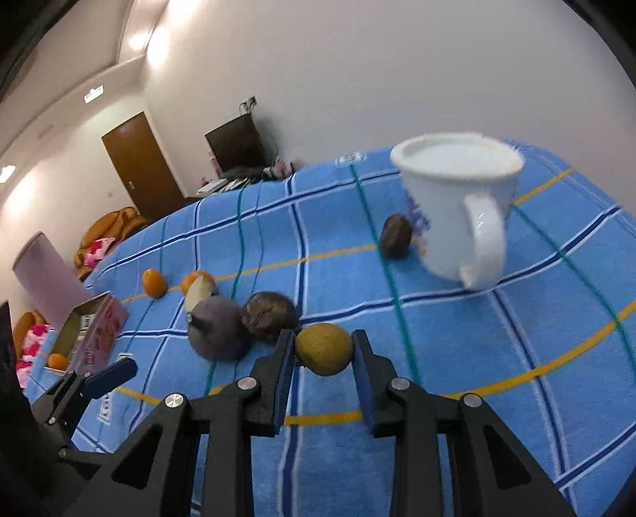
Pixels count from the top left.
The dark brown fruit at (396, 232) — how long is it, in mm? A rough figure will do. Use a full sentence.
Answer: A ruler laid along the dark brown fruit at (396, 232) would read about 39 mm.
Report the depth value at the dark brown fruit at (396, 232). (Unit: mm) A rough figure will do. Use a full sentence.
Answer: Along the camera's viewing axis, the dark brown fruit at (396, 232) is 198 mm out.
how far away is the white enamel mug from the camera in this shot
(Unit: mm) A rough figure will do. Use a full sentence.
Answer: From the lens, the white enamel mug is about 112 mm away.
